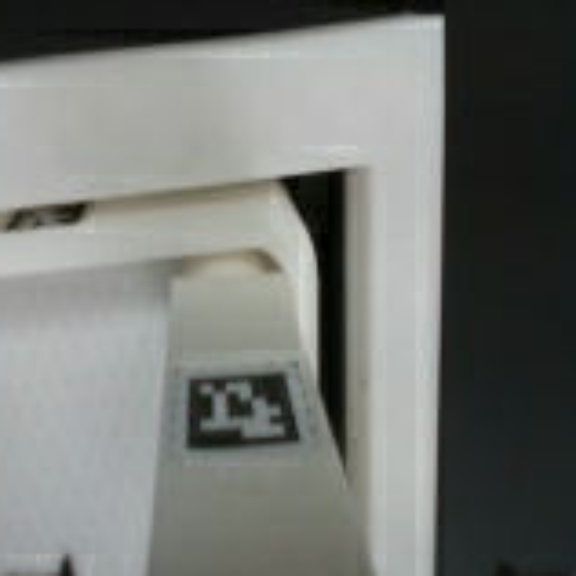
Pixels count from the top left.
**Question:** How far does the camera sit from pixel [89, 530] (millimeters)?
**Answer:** Somewhere near 195 mm.

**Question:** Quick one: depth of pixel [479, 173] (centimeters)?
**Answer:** Estimated at 19.7 cm.

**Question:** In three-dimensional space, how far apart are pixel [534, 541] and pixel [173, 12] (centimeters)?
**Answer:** Best guess: 16.9 cm.

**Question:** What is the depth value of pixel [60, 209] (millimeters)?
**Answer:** That's 155 mm.

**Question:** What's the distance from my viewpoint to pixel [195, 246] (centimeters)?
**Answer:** About 15.7 cm from the camera.

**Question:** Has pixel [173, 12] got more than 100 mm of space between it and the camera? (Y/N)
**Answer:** Y.

